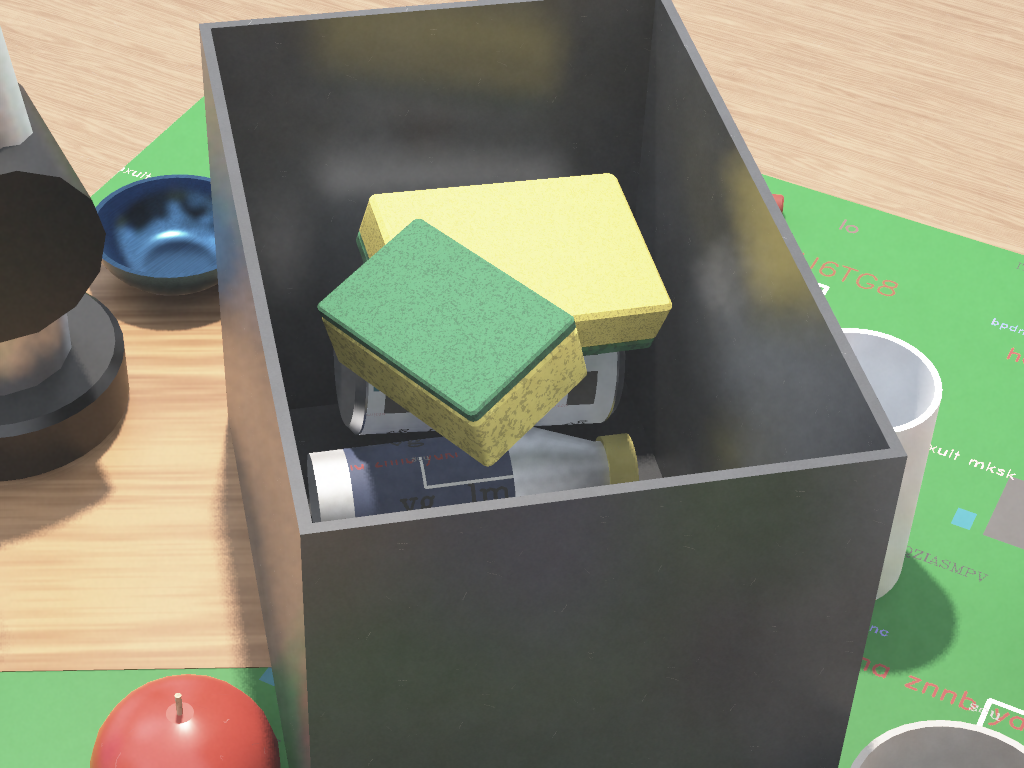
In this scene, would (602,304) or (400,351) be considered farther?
(602,304)

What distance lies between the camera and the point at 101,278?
3.557 feet

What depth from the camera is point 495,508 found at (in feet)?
2.156

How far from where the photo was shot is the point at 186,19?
2.975 meters

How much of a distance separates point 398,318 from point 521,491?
169mm

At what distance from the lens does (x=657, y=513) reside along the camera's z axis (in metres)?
0.674

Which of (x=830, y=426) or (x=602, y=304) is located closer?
(x=830, y=426)

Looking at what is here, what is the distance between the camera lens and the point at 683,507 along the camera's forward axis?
0.675 m

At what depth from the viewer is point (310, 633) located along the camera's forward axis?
676mm

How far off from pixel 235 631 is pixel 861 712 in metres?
0.271

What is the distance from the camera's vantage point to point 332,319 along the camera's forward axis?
782 mm

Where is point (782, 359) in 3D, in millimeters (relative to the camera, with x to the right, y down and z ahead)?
(102, -9, 785)

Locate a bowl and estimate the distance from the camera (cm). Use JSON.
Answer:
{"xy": [161, 234], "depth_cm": 110.5}

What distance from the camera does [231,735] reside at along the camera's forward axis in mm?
785

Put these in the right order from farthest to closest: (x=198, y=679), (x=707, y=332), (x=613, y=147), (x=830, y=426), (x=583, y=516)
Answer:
(x=613, y=147) > (x=707, y=332) > (x=198, y=679) > (x=830, y=426) > (x=583, y=516)

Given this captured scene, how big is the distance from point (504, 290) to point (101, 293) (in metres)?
0.366

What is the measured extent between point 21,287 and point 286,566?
0.833ft

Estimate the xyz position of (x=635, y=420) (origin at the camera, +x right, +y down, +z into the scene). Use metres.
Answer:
(0.060, 0.018, 1.012)
